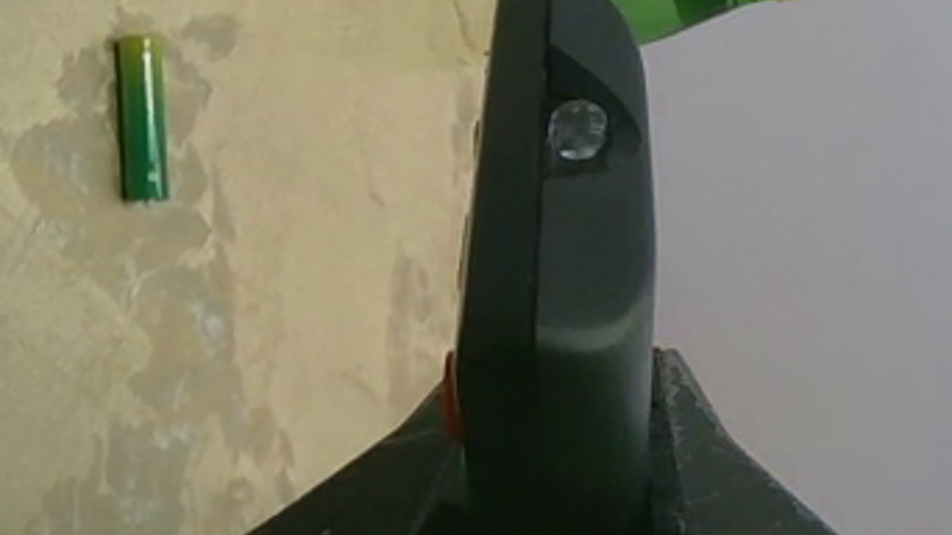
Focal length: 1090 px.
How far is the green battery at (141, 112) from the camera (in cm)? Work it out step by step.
Actual size: about 4.3 cm
Opposite edges: (138, 34), (145, 201)
Size in pixels = sqrt((145 - 138)^2 + (201 - 34)^2) = 167 px
Depth = focal length * actual size / size in pixels = 1090 * 4.3 / 167 = 28.1 cm
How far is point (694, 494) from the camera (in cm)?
9.2
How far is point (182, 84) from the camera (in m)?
0.309
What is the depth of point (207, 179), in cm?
31.8
